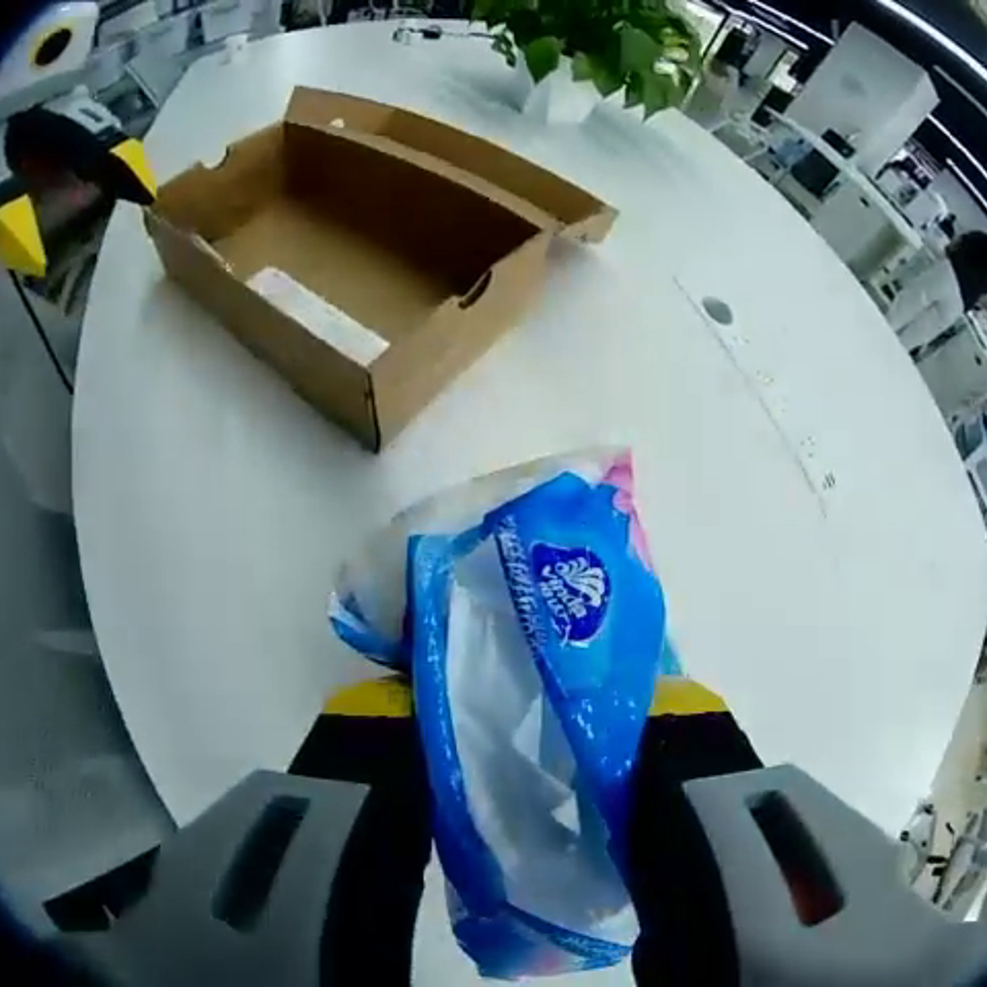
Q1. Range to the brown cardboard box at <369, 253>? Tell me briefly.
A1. Depth: 0.302 meters.

